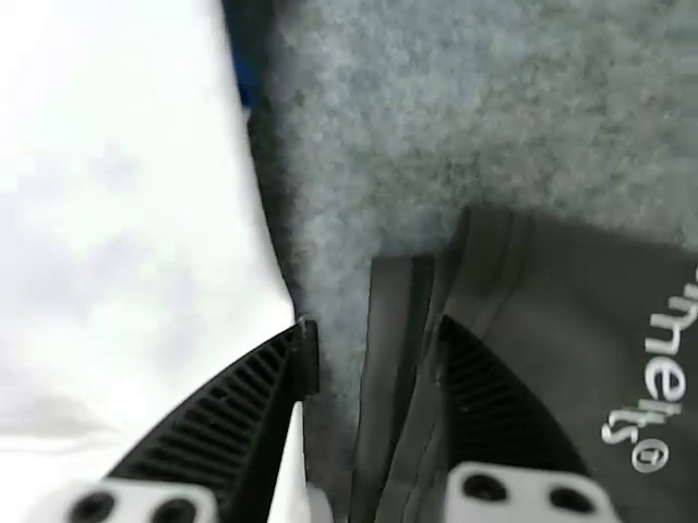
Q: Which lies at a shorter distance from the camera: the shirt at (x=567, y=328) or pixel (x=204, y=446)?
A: Pixel (x=204, y=446).
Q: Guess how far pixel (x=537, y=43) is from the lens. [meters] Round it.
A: Approx. 0.12 meters.
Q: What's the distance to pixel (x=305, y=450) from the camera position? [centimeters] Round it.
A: Approx. 18 centimeters.
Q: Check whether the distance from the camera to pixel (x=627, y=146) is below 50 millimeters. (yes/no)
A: No.
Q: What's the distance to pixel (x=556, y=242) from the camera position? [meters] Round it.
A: Approx. 0.14 meters.
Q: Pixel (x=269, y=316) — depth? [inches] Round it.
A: Approx. 6 inches.
